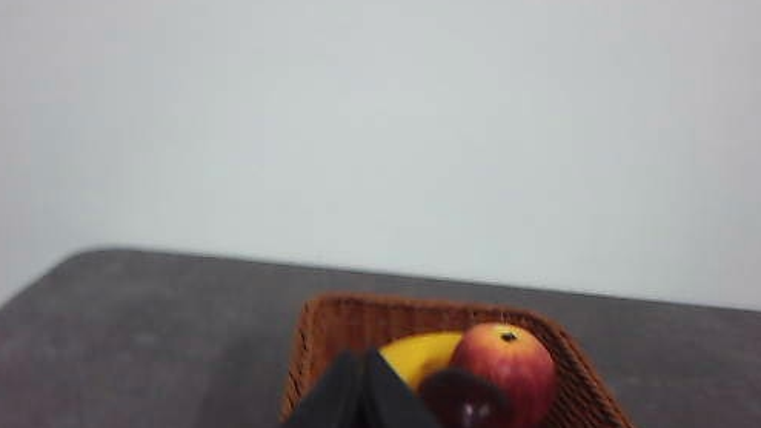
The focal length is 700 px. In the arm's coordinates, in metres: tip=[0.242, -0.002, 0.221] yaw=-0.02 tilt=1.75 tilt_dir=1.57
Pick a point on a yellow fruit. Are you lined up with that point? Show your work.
Yellow fruit: pixel (420, 357)
Where the gripper would land, going straight down: below the picture
Gap right in the picture ≈ 0.051 m
Gap up in the picture ≈ 0.338 m
Picture right, in the arm's axes = (cos(yaw), sin(yaw)) = (cos(-0.02), sin(-0.02)) = (1.000, -0.020)
Picture up, in the arm's axes = (-sin(yaw), cos(yaw)) = (0.020, 1.000)
Move = gap right × picture right + gap up × picture up = 0.051 × (1.000, -0.020) + 0.338 × (0.020, 1.000) = (0.058, 0.337) m
Target = tip + move = (0.242, -0.002) + (0.058, 0.337) = (0.300, 0.335) m
Distance to move = √(0.058² + 0.337²) = 0.342 m
Lined up (within 0.02 m)? 0.342 ≥ 0.02, so no
